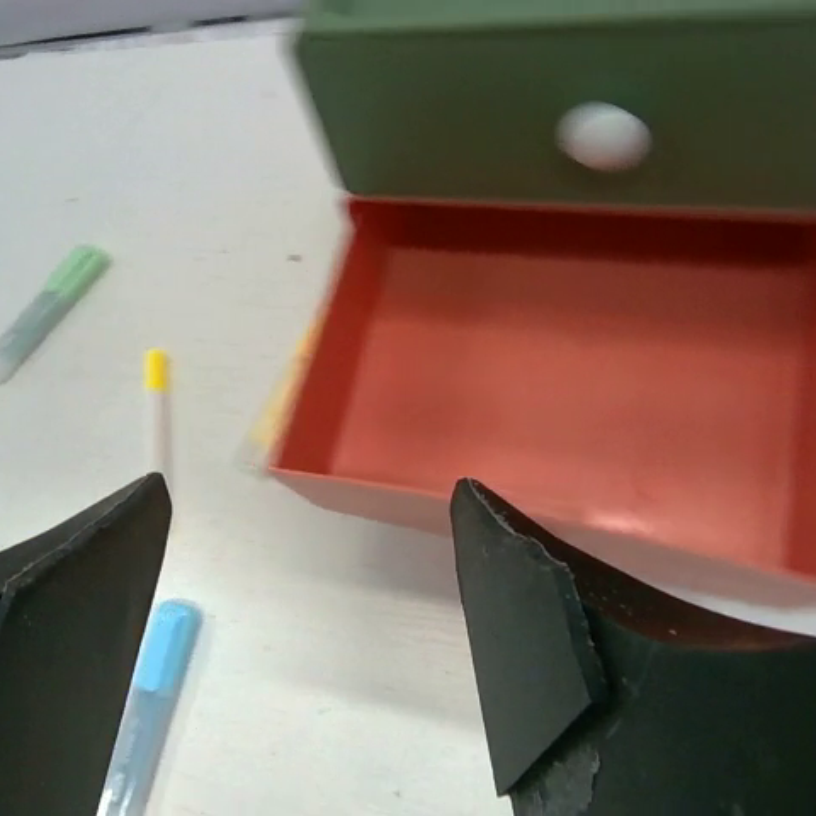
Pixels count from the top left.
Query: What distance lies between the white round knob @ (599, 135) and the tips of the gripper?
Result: 13.5 cm
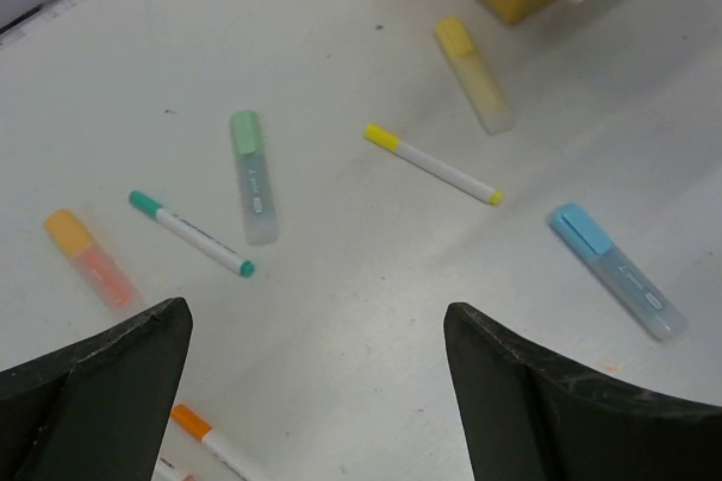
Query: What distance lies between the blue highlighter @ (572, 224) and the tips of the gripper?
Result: 27.3 cm
